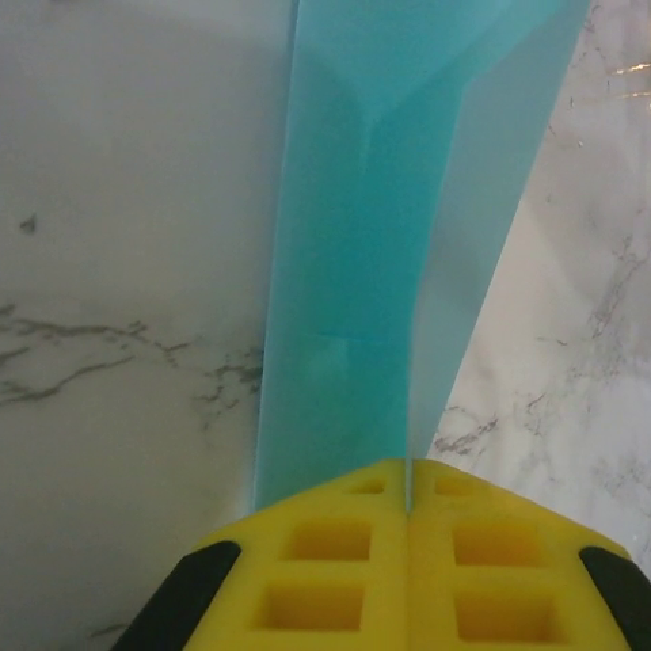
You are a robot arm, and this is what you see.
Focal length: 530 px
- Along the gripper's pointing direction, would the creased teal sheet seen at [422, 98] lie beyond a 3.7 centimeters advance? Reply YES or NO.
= YES.
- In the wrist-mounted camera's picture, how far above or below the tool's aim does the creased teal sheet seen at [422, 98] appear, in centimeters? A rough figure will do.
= 6 up
